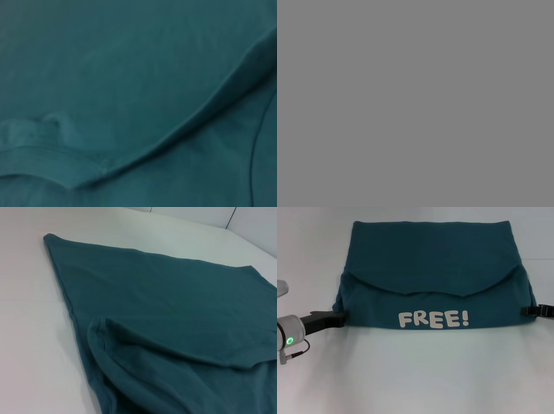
<question>I want to know how far point column 53, row 193 is from the camera. (in mm) Reply in plain English.</question>
<answer>About 329 mm from the camera.</answer>
<question>Report the depth value at the shirt located at column 105, row 37. (in mm) Reply in plain English.</question>
<answer>That's 432 mm.</answer>
<question>is the camera less than 300 mm away from point column 264, row 201</question>
<answer>Yes</answer>
<question>between point column 102, row 99 and point column 90, row 192 which is further from camera
Reply in plain English.</question>
<answer>Point column 102, row 99.</answer>
